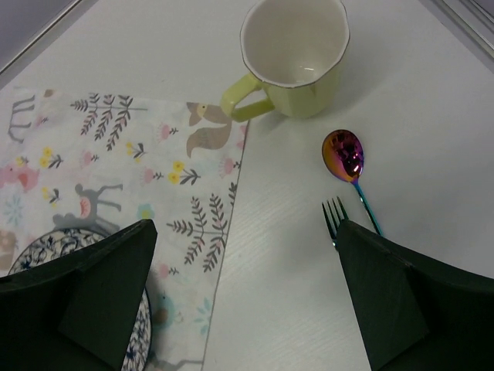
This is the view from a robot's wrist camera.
Question: Along the approach vector, what's the offset from the TCP to the iridescent spoon?
a. 14 cm b. 9 cm c. 4 cm d. 6 cm
Answer: a.

Question: If I wanted my jaws lined up with the iridescent spoon, how far would I slide sideways?
a. 9 cm to the right b. 9 cm to the left
Answer: a.

Question: How far in front of the end effector tip, along its axis, is the mug?
a. 13 cm b. 19 cm
Answer: b.

Question: Could you work out how far sideways the hand needs to shift to line up with the mug?
a. 4 cm to the left b. 4 cm to the right
Answer: b.

